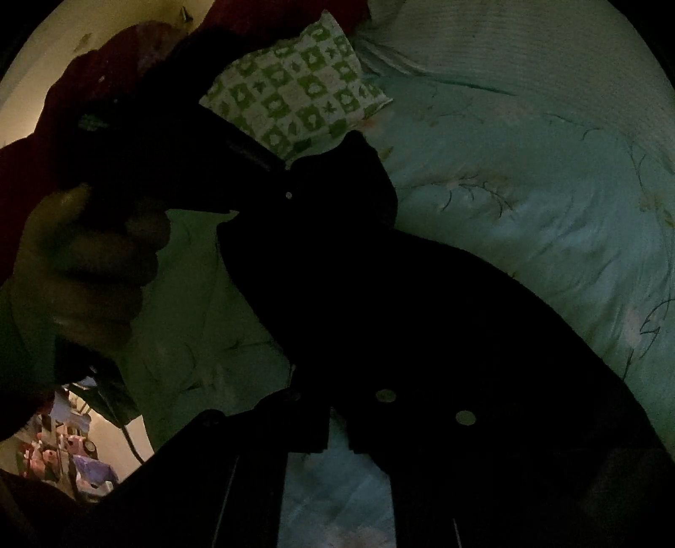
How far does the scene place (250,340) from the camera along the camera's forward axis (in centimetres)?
24.8

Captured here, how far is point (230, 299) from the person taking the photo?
26.9cm

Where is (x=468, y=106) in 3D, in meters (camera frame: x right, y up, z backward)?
(0.222, 0.295, -0.321)

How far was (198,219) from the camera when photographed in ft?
1.005

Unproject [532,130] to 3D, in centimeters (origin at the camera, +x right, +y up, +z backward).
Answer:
(30.7, 23.8, -26.7)

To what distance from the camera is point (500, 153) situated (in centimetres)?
30.4

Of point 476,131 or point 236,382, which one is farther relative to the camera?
point 476,131

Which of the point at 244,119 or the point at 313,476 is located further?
the point at 244,119

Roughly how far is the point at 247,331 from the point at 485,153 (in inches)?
15.70

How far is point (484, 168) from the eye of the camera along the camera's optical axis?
29.7 cm

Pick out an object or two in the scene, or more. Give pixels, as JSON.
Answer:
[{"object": "checkered pillow", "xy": [295, 97]}, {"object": "pants", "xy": [401, 316]}]

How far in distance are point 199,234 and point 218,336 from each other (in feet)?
0.469

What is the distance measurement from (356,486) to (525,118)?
52.4cm

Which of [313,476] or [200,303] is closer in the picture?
[313,476]

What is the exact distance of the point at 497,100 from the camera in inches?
11.17

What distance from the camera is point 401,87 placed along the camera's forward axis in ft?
1.265

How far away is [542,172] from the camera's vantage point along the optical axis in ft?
0.881

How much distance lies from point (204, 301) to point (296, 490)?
218mm
